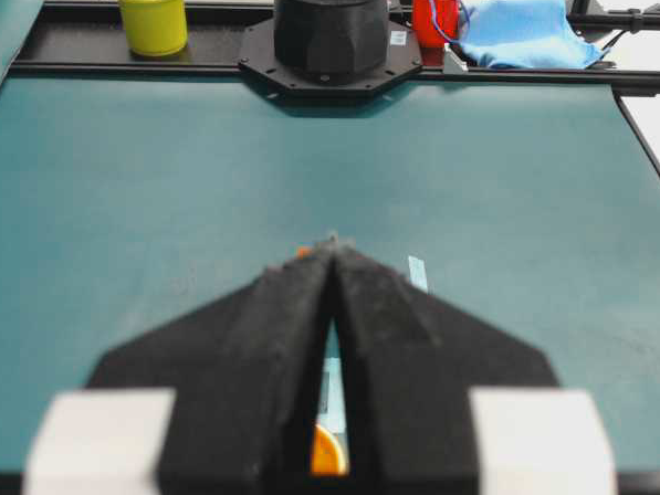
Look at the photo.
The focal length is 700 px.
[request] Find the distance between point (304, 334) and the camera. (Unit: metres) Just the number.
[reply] 0.086
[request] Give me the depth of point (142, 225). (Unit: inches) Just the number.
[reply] 23.1
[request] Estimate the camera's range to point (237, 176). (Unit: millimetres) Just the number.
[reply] 651
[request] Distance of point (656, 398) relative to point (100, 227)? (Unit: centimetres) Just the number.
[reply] 44.0
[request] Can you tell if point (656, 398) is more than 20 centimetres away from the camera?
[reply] yes
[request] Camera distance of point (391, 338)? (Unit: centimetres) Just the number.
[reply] 7.7
